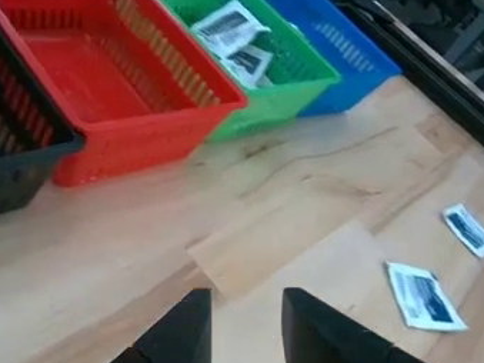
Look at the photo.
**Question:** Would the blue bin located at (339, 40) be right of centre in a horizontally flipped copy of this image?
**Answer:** no

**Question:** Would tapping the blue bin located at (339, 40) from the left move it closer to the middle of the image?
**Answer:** no

